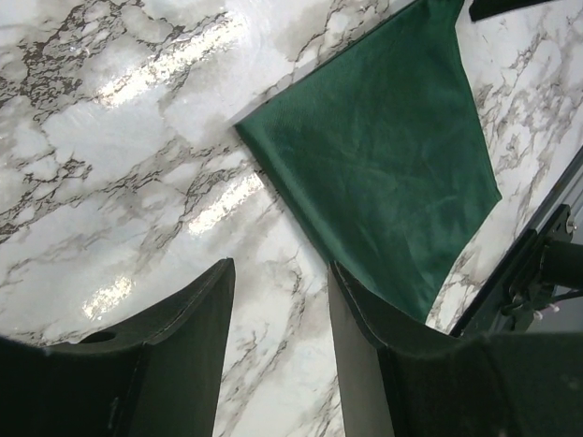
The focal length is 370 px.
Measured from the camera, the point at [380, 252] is 12.6 inches away.
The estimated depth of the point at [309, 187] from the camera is 10.5 inches.
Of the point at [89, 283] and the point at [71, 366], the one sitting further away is the point at [89, 283].
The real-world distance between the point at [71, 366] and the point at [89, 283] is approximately 6.8 inches.
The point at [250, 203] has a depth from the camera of 9.7 inches.
